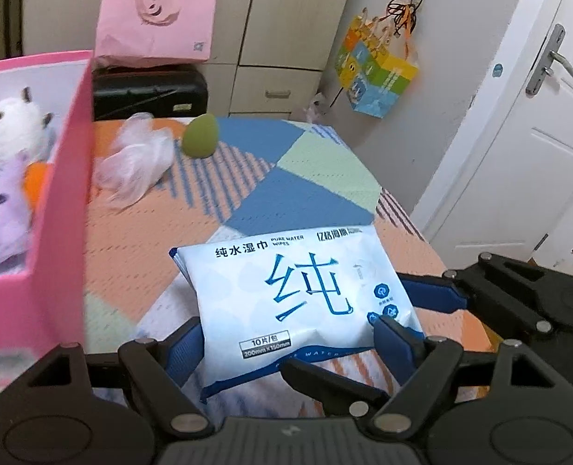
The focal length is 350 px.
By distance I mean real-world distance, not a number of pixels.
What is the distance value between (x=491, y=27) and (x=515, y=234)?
2.855 feet

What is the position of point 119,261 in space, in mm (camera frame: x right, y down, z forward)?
(-129, 22, 244)

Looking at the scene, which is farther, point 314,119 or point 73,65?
point 314,119

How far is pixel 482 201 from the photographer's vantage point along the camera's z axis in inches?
37.16

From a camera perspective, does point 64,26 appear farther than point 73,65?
Yes

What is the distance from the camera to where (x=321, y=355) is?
5.63 inches

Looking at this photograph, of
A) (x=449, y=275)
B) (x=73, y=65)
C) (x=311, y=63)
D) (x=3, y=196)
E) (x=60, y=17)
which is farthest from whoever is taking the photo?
(x=311, y=63)

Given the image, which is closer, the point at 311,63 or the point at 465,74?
the point at 465,74

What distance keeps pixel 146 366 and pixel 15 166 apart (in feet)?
0.792

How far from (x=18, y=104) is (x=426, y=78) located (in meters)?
0.866

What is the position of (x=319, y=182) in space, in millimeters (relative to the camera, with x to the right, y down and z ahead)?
(37, -57, 387)

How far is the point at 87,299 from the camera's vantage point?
21.4 centimetres

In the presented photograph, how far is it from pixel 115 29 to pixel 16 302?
86.3 centimetres

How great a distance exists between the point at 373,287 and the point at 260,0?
1.064 metres

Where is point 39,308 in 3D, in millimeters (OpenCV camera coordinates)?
(-102, 31, 114)

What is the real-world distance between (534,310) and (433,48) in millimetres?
833

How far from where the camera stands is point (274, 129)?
1.497 ft

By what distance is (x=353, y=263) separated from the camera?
171 mm

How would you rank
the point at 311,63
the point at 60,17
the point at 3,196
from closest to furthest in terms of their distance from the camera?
the point at 3,196 → the point at 60,17 → the point at 311,63

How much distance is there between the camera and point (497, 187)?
916 millimetres

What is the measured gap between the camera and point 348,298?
15.7cm

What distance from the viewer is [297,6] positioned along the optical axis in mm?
969

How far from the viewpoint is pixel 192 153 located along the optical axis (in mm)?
359
